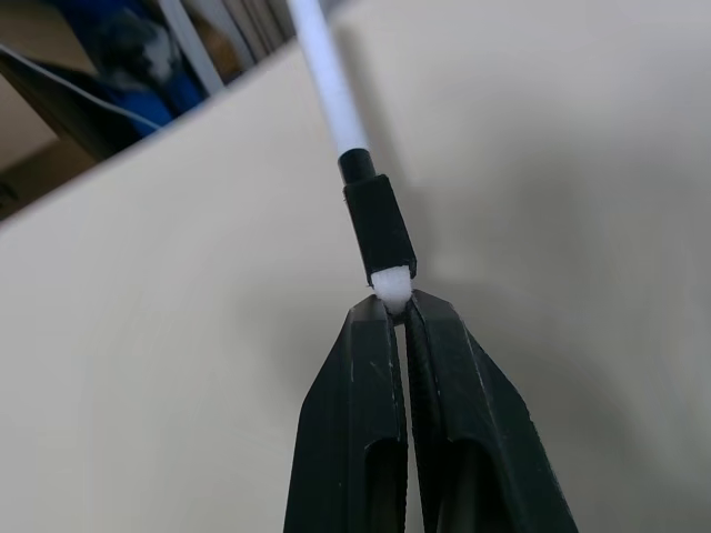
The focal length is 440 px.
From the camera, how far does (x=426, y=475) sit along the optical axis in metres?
0.069

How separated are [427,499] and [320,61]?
102 millimetres

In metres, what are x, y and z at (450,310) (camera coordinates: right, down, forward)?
(0.018, 0.008, 0.085)

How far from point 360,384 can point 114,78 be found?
3.236 ft

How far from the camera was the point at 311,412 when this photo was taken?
0.218 feet

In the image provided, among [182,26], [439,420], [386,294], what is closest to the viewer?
[439,420]

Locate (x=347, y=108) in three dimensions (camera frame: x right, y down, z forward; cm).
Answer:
(-0.2, -4.0, 10.9)

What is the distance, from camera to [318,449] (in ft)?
0.202

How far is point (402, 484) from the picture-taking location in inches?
2.52

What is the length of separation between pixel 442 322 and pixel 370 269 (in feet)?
0.072

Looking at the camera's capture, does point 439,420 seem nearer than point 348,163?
Yes

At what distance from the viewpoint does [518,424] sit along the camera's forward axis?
62 millimetres

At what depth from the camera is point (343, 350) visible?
0.074 meters

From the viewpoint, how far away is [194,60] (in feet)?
2.742

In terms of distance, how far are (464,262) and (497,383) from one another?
49mm

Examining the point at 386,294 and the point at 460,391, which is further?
the point at 386,294

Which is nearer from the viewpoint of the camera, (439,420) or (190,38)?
(439,420)

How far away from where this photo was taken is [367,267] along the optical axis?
0.095 m

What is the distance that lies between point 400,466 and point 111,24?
1093mm

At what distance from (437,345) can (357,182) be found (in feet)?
0.145

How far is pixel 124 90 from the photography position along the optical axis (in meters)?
0.844

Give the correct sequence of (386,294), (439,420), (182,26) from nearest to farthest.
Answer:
(439,420), (386,294), (182,26)

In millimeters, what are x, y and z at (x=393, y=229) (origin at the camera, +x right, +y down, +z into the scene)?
(8, -9, 96)
